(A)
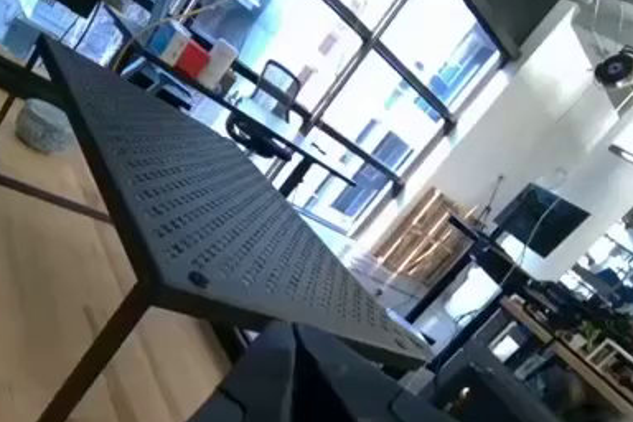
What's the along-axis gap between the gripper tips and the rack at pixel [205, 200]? 0.22 m.
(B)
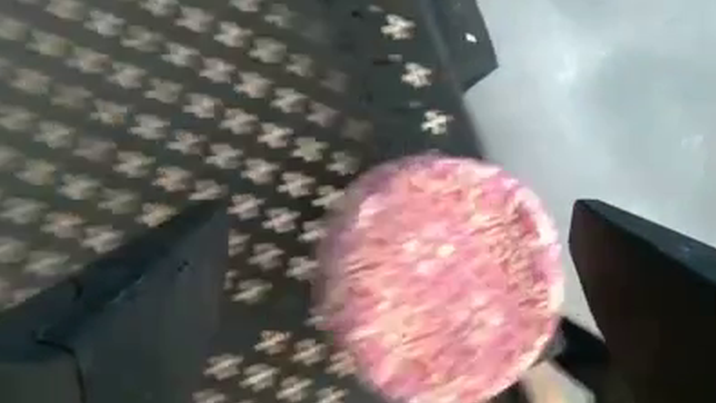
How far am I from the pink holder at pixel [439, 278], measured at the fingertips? 0.04 m.
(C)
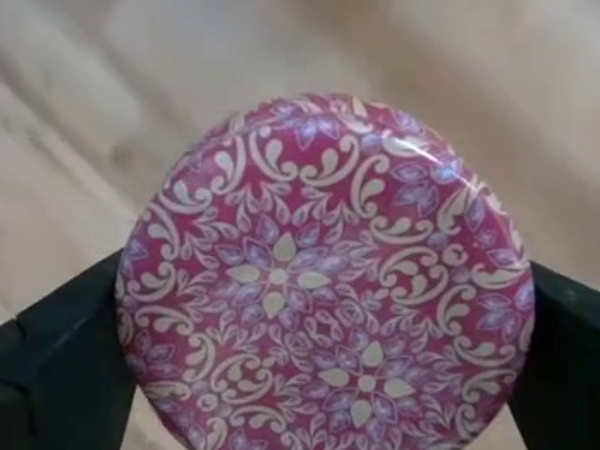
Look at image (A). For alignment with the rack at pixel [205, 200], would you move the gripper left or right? Left.
